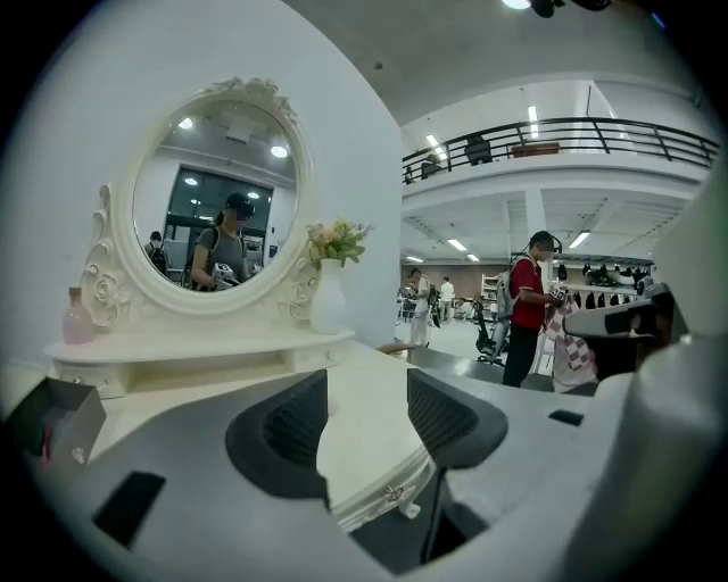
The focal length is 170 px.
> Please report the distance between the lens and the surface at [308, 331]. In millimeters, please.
453 millimeters
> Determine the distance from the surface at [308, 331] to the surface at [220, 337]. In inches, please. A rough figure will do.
9 inches
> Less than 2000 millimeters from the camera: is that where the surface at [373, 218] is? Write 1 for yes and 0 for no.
1
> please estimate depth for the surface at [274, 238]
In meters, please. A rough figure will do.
0.45 meters
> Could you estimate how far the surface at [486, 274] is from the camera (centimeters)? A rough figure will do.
450 centimeters
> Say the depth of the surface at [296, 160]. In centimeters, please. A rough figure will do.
45 centimeters
